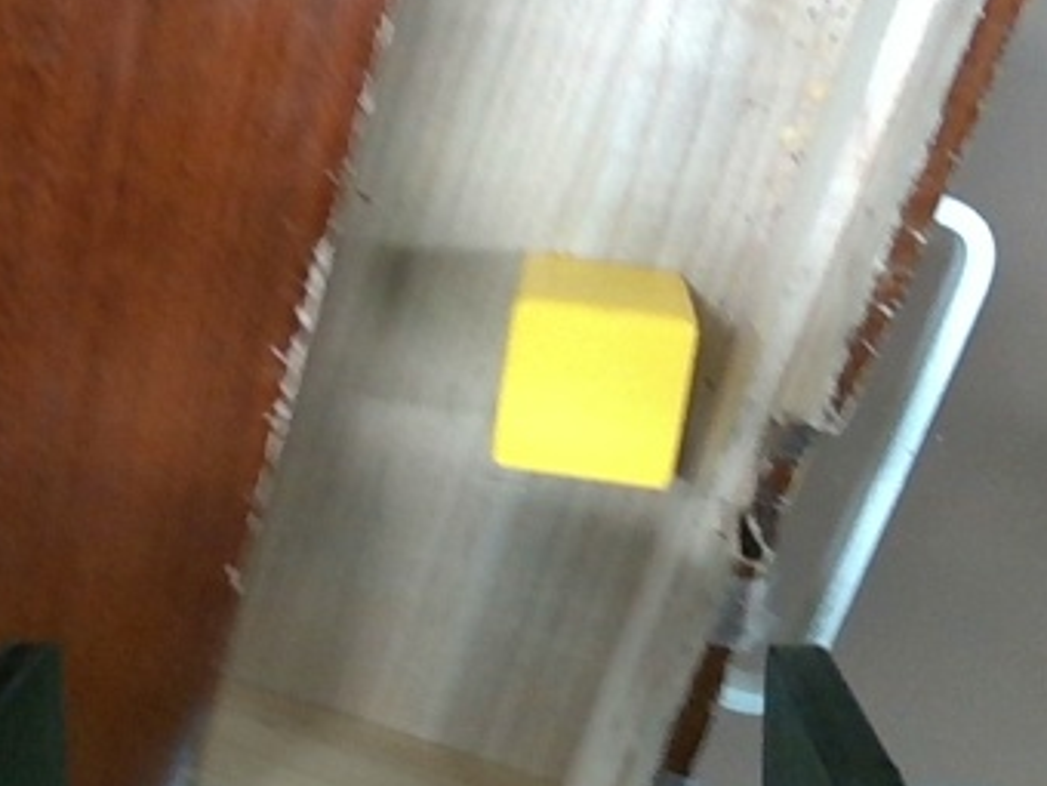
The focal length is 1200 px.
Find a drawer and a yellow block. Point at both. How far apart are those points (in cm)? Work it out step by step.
Drawer: pixel (706, 7), depth ≈ 34.2 cm
Yellow block: pixel (602, 331), depth ≈ 31.4 cm
Difference across the image ≈ 9.6 cm
Depth difference = 34.2 − 31.4 = 2.8 cm
Total distance = √(difference across the image² + depth difference²) = √(9.6² + 2.8²) = 10.0 cm
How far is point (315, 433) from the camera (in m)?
0.381
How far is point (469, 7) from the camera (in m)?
0.346
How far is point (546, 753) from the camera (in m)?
0.401
